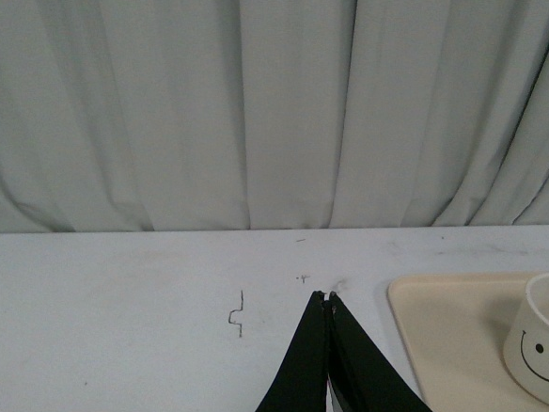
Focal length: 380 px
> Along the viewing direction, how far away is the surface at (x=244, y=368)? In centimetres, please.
36.0 cm
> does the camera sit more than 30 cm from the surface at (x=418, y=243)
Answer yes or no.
Yes
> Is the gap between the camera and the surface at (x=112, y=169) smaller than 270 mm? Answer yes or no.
No
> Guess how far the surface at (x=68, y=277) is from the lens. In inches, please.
19.0 in
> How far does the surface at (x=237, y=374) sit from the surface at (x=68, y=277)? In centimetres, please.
27.2 cm
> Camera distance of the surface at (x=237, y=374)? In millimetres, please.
354 mm
